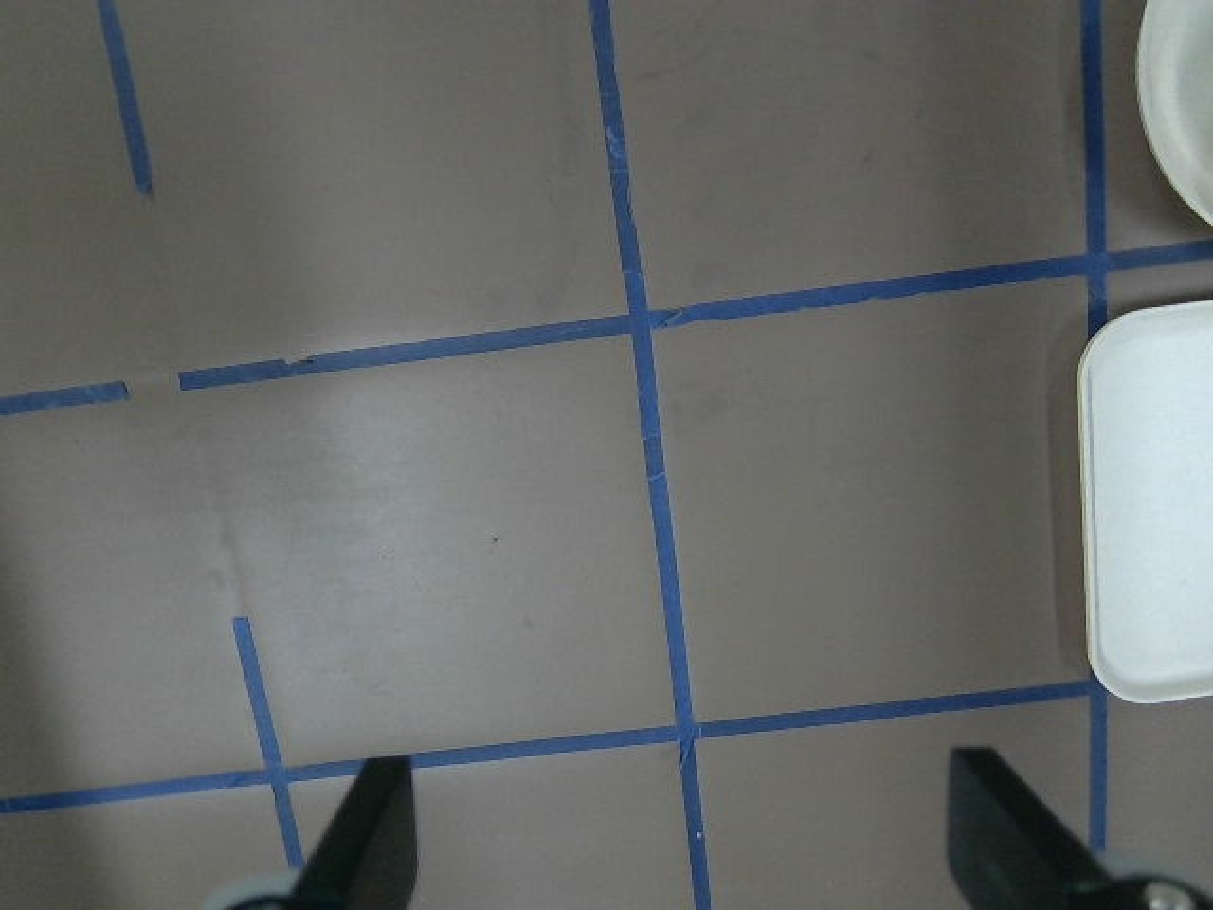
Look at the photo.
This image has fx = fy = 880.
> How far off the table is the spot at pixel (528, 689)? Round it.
Roughly 0 cm.
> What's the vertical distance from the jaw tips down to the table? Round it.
Roughly 32 cm.
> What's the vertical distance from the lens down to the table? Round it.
Roughly 47 cm.
